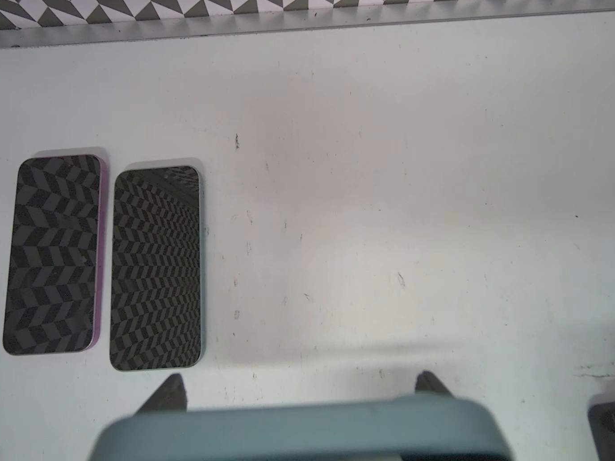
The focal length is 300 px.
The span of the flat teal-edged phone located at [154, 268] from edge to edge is 7.2 cm.
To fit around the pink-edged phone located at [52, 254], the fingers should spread 7.1 cm.
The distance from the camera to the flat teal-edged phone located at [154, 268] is 23.8 cm.
